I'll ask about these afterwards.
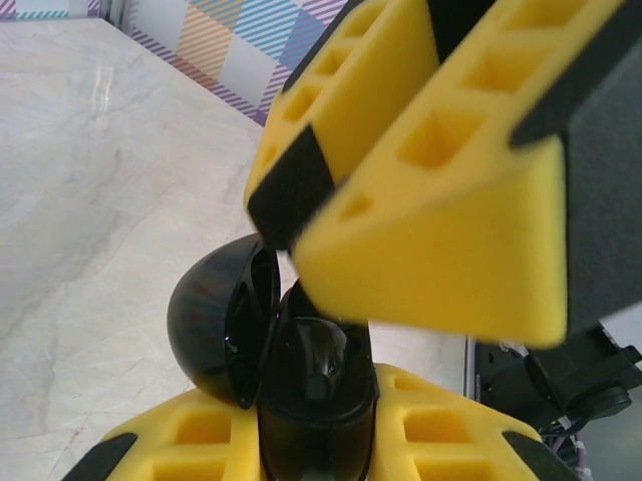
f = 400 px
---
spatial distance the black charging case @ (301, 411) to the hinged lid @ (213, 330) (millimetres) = 19
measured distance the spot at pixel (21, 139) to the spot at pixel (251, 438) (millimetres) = 441
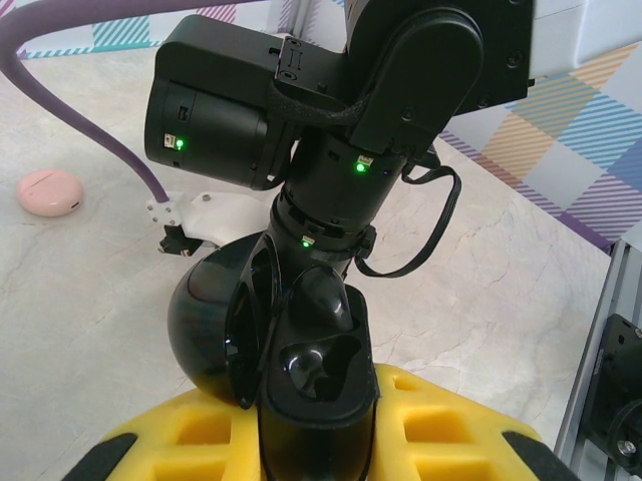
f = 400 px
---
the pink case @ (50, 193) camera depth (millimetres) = 338
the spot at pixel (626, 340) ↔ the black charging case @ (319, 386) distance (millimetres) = 534
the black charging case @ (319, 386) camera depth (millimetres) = 72
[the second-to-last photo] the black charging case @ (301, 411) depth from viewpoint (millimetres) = 62
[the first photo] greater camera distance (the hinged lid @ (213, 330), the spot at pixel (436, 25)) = spot at pixel (436, 25)
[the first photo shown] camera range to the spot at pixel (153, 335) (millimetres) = 306
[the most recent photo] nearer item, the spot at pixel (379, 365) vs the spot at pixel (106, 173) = spot at pixel (379, 365)
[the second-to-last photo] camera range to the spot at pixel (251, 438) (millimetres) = 60
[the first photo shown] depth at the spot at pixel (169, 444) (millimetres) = 59
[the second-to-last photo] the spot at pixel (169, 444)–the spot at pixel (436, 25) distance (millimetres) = 95
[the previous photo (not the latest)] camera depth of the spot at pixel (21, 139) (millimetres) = 378
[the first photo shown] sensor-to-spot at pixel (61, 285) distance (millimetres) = 298
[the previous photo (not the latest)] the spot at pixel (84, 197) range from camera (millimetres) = 365
